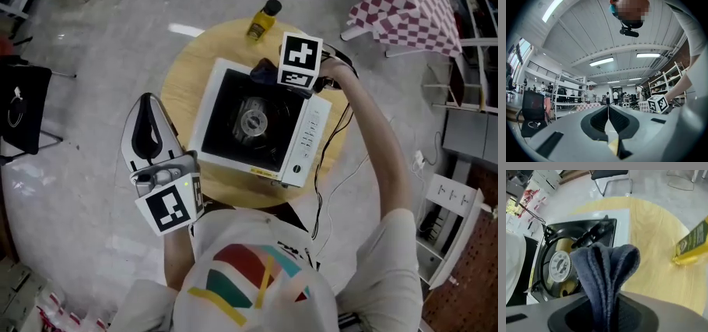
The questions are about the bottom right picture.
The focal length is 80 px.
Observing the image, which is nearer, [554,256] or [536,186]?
[554,256]

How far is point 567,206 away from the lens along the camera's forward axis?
1564 mm

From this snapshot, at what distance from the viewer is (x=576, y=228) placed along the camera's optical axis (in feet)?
0.55

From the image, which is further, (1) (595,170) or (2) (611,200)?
(1) (595,170)

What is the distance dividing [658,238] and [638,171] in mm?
1912

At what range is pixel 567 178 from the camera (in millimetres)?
1947

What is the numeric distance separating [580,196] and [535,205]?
1.71m

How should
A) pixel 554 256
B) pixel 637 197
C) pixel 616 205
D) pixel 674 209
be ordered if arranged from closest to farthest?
1. pixel 554 256
2. pixel 616 205
3. pixel 674 209
4. pixel 637 197

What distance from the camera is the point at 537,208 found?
1.98 meters

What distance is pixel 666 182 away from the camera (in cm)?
99.7

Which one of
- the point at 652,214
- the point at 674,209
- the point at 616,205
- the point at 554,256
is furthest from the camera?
the point at 674,209

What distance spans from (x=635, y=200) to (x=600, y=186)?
1.63 metres

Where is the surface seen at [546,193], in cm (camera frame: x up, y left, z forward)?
(180.4, 190.8, 197.2)

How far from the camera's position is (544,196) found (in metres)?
1.98

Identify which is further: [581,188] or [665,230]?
[581,188]

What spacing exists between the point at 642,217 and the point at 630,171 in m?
1.89

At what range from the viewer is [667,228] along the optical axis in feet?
0.62

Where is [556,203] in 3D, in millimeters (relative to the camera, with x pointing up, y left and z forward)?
(1213, 1284, 1789)

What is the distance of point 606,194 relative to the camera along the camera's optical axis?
1.29 metres

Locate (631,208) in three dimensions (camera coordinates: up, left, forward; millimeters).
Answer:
(129, -77, 238)

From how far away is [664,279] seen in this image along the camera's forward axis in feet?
0.55

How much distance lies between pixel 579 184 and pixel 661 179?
1.84m

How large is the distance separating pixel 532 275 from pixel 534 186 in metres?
3.20
